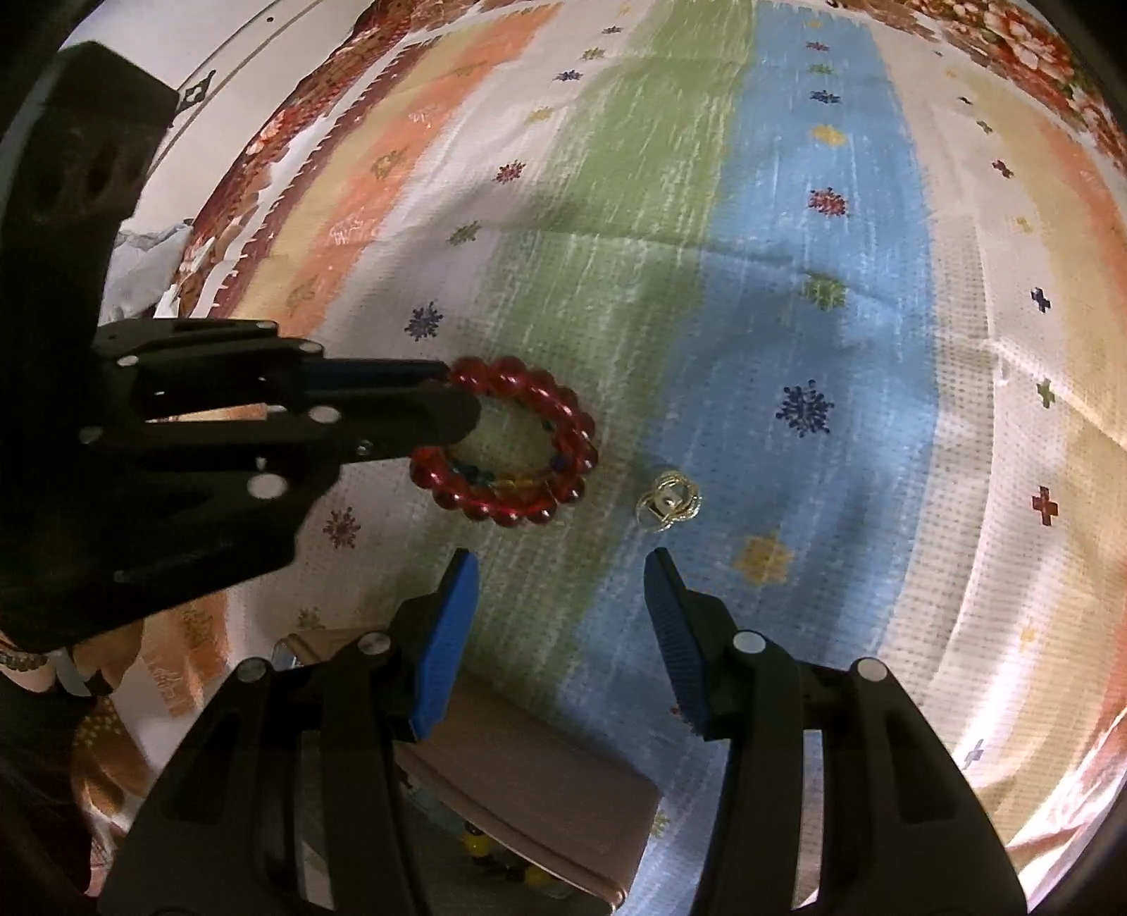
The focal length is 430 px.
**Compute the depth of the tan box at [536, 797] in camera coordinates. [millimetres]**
103 mm

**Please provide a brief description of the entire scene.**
A cloth with coloured stripes and small printed motifs is spread across the surface, with a small gold-coloured ornament lying on it. A black gripper on the left is at a ring of red beads, while a second gripper with blue pads extends from the bottom edge. A brownish box containing some beads is partly visible behind the lower gripper.

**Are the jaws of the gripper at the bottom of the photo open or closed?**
Open

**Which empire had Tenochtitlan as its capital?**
The Aztec Empire

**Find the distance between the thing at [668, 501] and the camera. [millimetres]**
161 mm

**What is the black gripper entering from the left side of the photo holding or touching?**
A loop of red beads

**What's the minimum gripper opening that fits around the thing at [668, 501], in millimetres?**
19 mm

